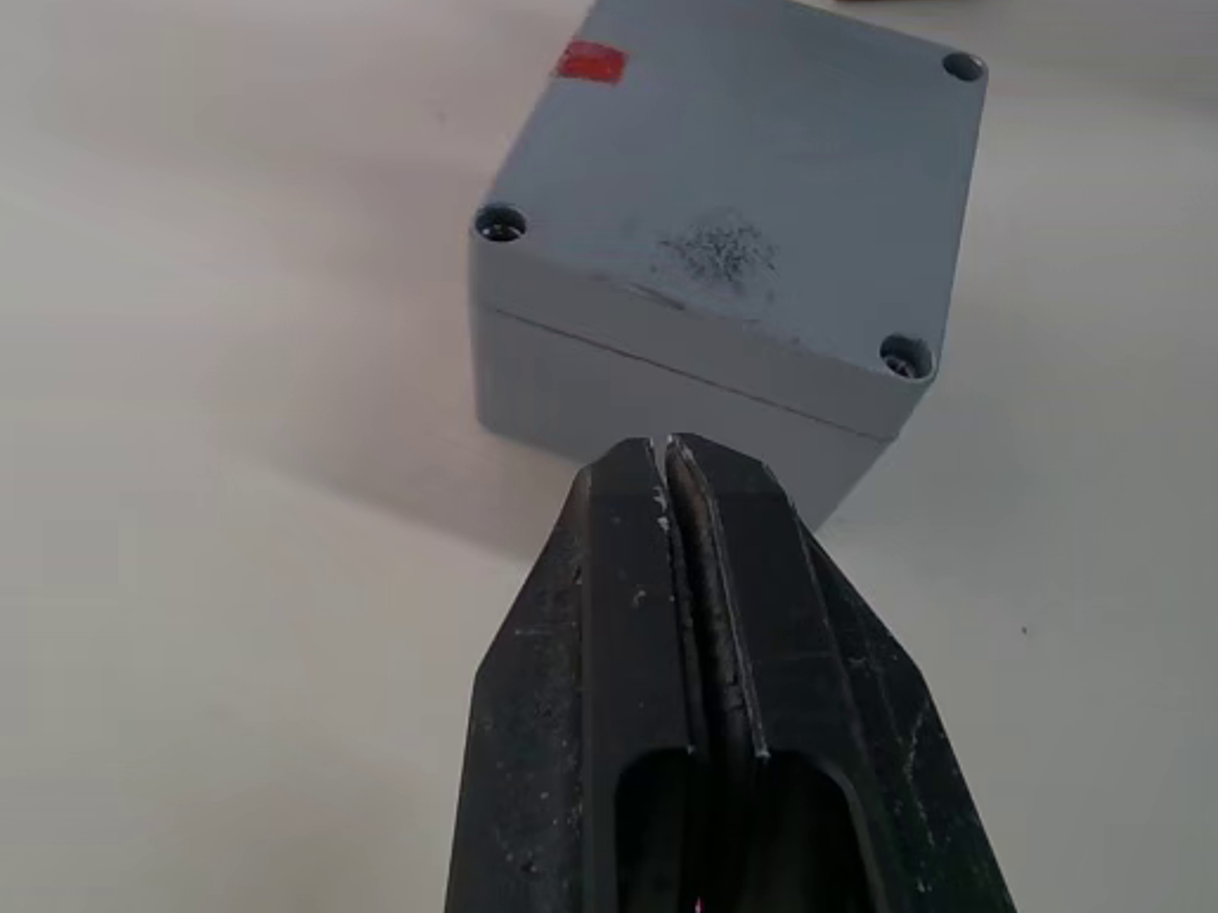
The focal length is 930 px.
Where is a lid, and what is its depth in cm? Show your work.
Position in the image: (765, 183)
Edges: (531, 116), (953, 256)
Apparent span = √((953 - 531)² + (256 - 116)²) = 445 px
True span ≈ 6.9 cm
Depth = focal length × true span / apparent span = 930 × 6.9 / 445 = 14.4 cm
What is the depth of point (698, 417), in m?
0.153
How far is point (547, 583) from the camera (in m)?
0.072
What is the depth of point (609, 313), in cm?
13.9
